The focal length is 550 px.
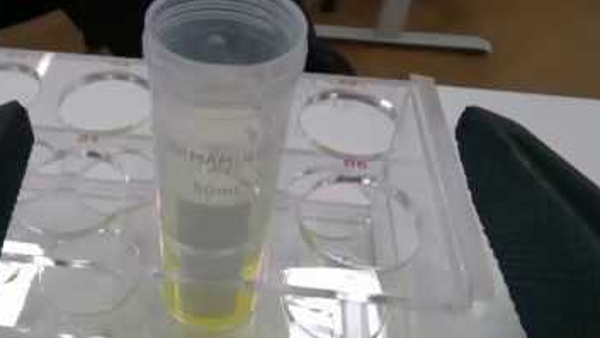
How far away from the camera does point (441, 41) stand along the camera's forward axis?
1.63 metres

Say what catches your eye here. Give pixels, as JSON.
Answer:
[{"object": "tube", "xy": [221, 158]}]

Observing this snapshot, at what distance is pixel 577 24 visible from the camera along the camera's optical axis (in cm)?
184.5

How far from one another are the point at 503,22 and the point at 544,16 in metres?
0.16

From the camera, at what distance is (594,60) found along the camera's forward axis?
1710mm

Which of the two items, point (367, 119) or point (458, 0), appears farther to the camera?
point (458, 0)

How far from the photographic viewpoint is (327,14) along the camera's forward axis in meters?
1.75

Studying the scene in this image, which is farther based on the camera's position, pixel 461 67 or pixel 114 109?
pixel 461 67

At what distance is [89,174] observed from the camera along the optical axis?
177 millimetres

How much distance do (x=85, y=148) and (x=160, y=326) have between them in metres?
0.07

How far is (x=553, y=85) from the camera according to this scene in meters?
1.60

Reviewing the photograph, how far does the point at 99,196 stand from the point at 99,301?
0.04 m

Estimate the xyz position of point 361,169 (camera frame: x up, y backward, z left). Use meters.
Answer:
(0.000, -0.170, -0.017)

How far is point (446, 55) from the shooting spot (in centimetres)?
164.7

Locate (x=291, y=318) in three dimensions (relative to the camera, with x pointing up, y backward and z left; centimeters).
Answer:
(-5.2, -19.5, 0.4)

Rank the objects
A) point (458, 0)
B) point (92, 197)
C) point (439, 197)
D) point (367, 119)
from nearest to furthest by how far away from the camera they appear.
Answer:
point (439, 197) → point (92, 197) → point (367, 119) → point (458, 0)

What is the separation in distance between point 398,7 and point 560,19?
2.030ft

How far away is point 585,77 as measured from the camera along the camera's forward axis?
1642 millimetres
